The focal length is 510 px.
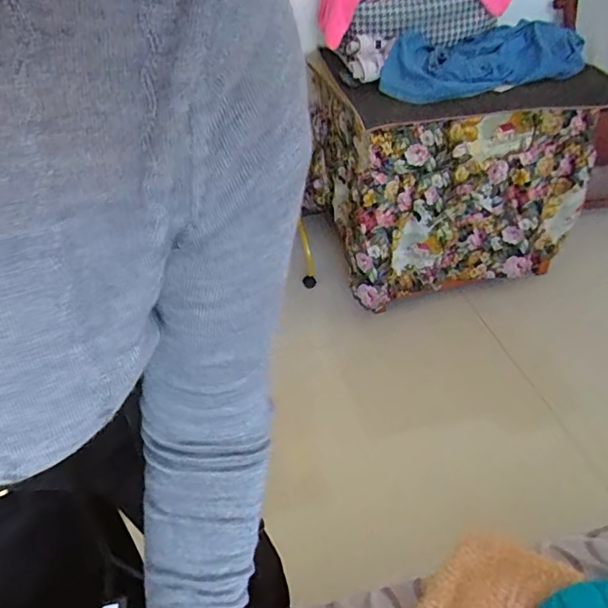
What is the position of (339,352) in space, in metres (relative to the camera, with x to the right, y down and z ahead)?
(0.155, 0.213, 2.236)

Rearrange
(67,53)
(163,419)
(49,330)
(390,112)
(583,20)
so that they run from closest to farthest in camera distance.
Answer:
(67,53)
(49,330)
(163,419)
(390,112)
(583,20)

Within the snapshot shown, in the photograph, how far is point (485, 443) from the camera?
1.72 m

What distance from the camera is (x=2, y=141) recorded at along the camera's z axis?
0.17m

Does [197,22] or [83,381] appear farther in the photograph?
[83,381]

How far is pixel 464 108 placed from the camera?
1.39m

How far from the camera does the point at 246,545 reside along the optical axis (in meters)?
0.36

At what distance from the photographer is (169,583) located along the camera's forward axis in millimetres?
344

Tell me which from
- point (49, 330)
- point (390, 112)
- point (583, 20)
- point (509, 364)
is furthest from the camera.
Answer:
point (583, 20)

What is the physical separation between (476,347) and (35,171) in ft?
5.52

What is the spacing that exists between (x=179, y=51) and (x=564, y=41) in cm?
170.0

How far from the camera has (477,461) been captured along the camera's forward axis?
174.6cm

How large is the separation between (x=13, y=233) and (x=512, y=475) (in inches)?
67.60

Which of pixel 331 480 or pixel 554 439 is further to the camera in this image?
pixel 331 480

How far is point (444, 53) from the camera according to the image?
4.744 feet

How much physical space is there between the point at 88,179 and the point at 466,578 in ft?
2.12

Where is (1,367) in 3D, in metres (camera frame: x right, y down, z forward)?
(-0.117, 0.025, 0.196)

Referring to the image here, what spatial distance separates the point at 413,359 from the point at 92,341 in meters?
1.85

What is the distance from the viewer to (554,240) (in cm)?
168.0

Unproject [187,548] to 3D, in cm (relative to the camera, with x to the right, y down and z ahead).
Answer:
(-7.8, 16.4, 34.1)

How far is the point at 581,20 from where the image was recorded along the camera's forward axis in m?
2.17

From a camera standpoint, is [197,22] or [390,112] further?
[390,112]

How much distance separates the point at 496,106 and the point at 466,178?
0.22 metres
